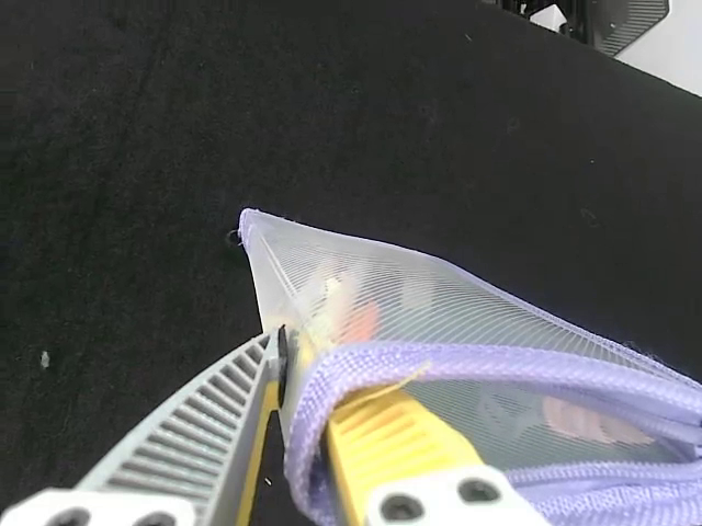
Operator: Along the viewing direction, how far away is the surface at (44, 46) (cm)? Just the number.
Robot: 28.7
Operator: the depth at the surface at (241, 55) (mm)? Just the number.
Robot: 318
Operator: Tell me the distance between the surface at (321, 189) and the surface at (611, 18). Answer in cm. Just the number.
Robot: 116.1
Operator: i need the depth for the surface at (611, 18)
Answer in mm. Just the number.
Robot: 1140
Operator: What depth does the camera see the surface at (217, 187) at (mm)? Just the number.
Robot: 291
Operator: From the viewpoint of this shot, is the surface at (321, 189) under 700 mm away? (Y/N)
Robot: Y.
